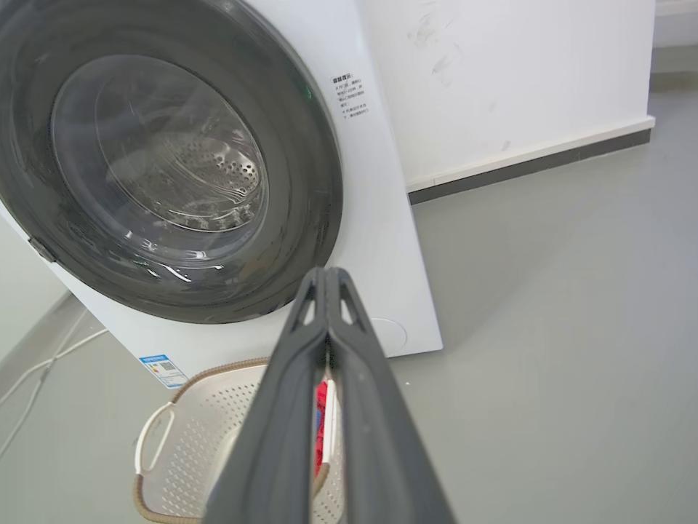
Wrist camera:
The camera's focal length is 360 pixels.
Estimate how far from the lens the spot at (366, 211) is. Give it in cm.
48.6 centimetres.
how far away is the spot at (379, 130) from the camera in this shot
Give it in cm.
41.9 centimetres.
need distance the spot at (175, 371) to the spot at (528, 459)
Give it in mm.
655 millimetres.
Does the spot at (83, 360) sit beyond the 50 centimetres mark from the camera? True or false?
True.
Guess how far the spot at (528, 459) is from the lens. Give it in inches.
20.3 inches.
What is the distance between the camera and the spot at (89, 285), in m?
0.543 metres.
